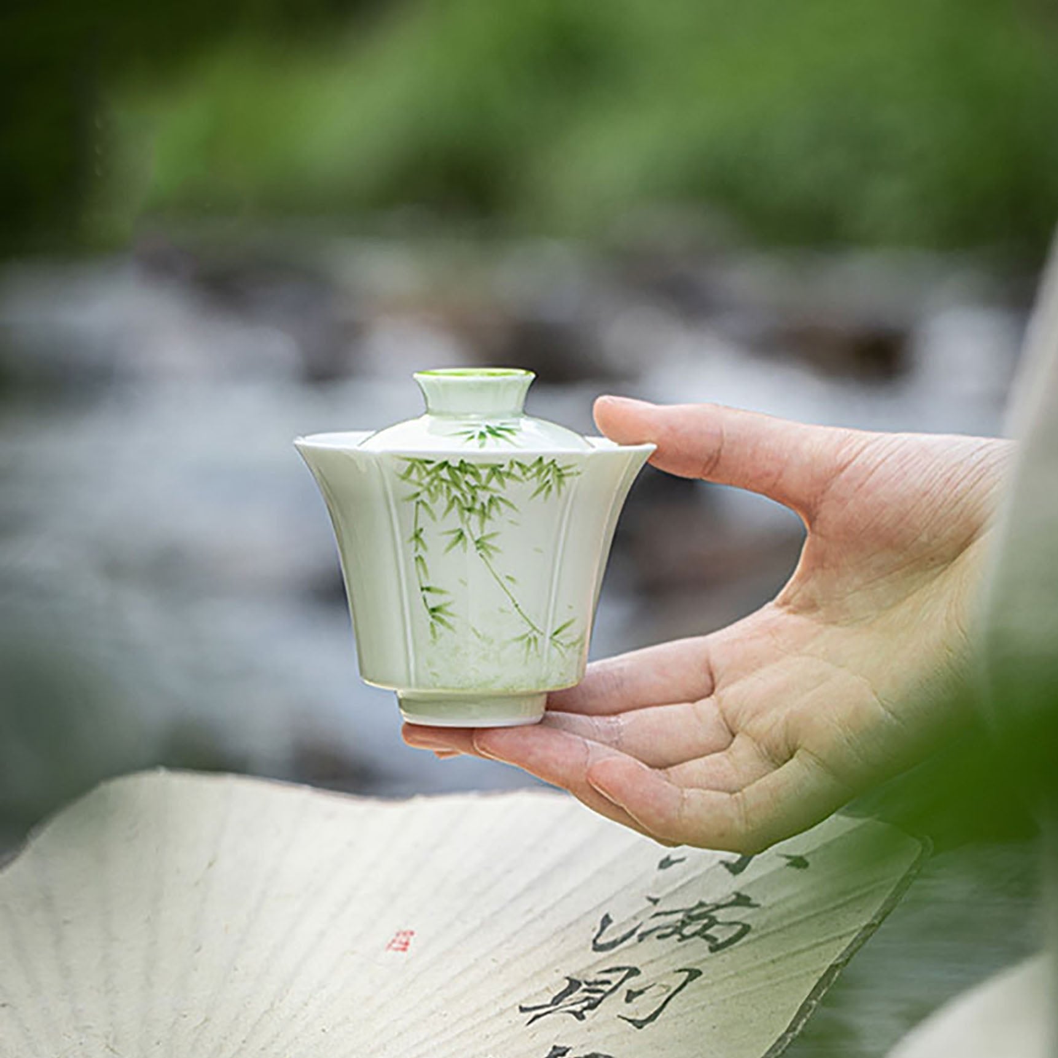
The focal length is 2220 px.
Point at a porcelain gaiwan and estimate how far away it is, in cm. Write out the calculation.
Position in the image: (472, 546)
Endpoints: (472, 372), (475, 724)
Apparent size = √((475 - 472)² + (724 - 372)²) = 352 px
True size ≈ 8.8 cm
Distance from the camera = focal length × true size / apparent size = 2220 × 8.8 / 352 = 55.5 cm
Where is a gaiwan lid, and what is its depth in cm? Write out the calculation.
Position in the image: (474, 416)
Endpoints: (366, 437), (593, 445)
Apparent size = √((593 - 366)² + (445 - 437)²) = 227 px
True size ≈ 5.7 cm
Distance from the camera = focal length × true size / apparent size = 2220 × 5.7 / 227 = 55.7 cm
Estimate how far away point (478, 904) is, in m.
0.597
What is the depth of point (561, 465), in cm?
54.6
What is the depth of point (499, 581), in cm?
55.5
